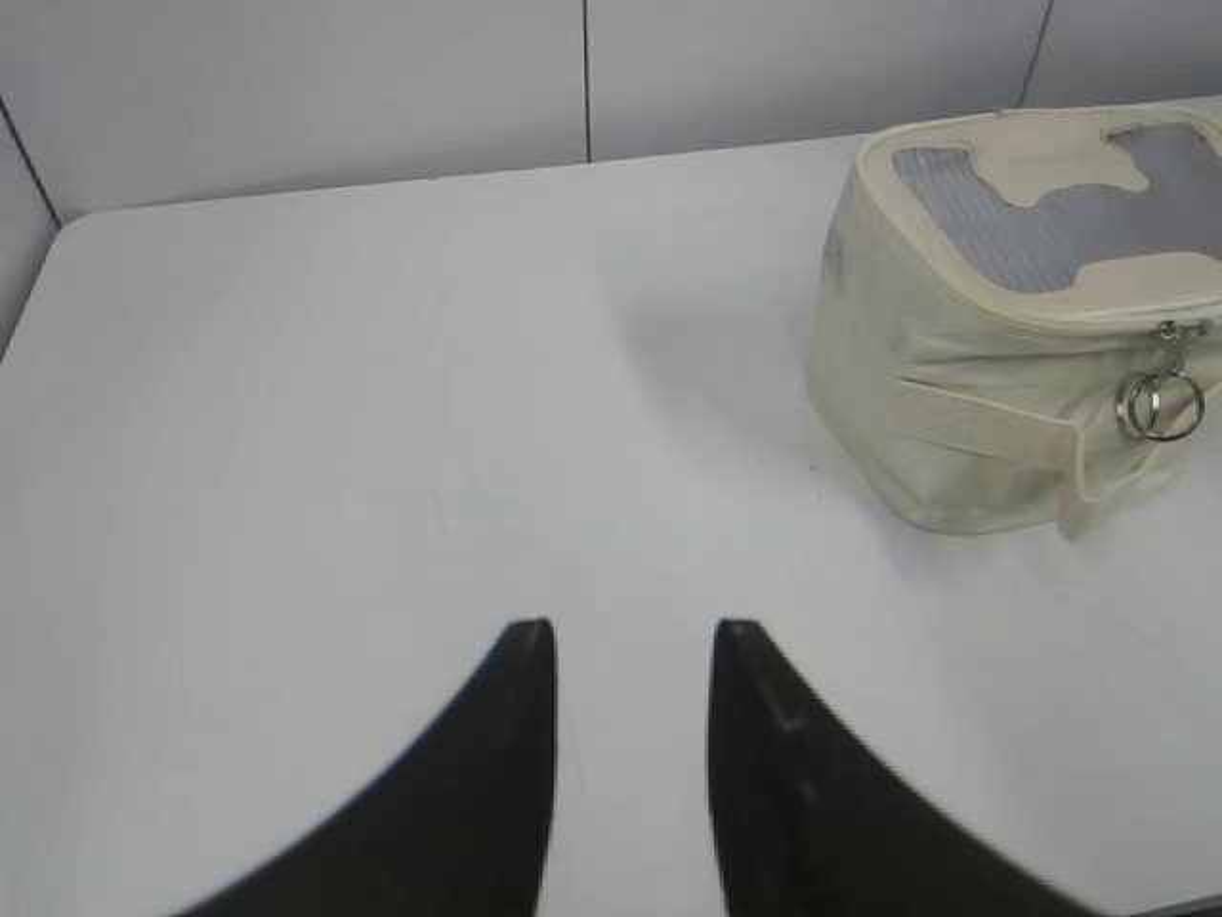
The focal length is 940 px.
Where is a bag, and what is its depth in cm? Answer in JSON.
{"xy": [953, 442], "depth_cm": 42.8}
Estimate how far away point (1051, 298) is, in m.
0.37
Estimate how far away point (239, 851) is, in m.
0.35
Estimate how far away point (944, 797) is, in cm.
36.5
